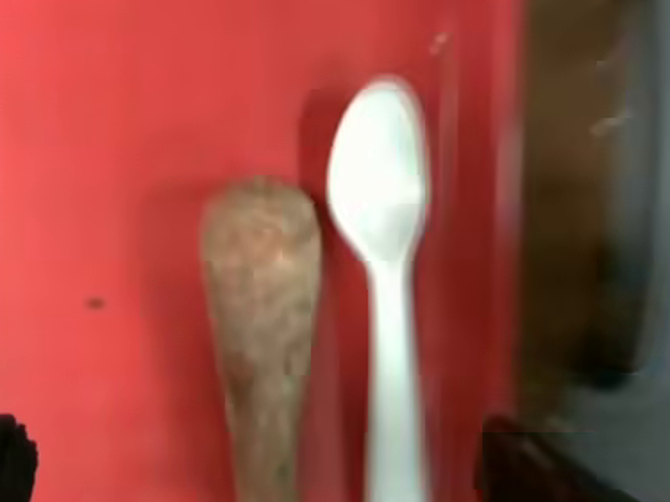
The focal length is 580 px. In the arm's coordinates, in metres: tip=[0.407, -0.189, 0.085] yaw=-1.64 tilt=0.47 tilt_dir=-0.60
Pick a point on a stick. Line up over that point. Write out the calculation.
Stick: pixel (263, 331)
Spot straight below the gripper: (179, 334)
Error right in the image: about 0.021 m
Error up in the image: about 0.005 m
Image right, in the arm's axes = (cos(yaw), sin(yaw)) = (cos(-1.64), sin(-1.64)) = (-0.069, -0.998)
Image up, in the arm's axes = (-sin(yaw), cos(yaw)) = (0.998, -0.069)
Move = error right * image right + error up * image up = 0.021 * (-0.069, -0.998) + 0.005 * (0.998, -0.069) = (0.004, -0.021) m
New position = tip + move = (0.407, -0.189) + (0.004, -0.021) = (0.411, -0.210) m
Distance to move = sqrt(0.004^2 + (-0.021)^2) = 0.021 m
Lined up already (within 0.02 m)? 0.021 >= 0.02, so no
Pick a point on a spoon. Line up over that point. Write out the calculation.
Spoon: pixel (388, 276)
Spot straight below the gripper: (179, 334)
Error right in the image: about 0.066 m
Error up in the image: about 0.019 m
Image right, in the arm's axes = (cos(yaw), sin(yaw)) = (cos(-1.64), sin(-1.64)) = (-0.069, -0.998)
Image up, in the arm's axes = (-sin(yaw), cos(yaw)) = (0.998, -0.069)
Move = error right * image right + error up * image up = 0.066 * (-0.069, -0.998) + 0.019 * (0.998, -0.069) = (0.014, -0.067) m
New position = tip + move = (0.407, -0.189) + (0.014, -0.067) = (0.421, -0.256) m
Distance to move = sqrt(0.014^2 + (-0.067)^2) = 0.068 m
Lined up already (within 0.02 m)? 0.068 >= 0.02, so no
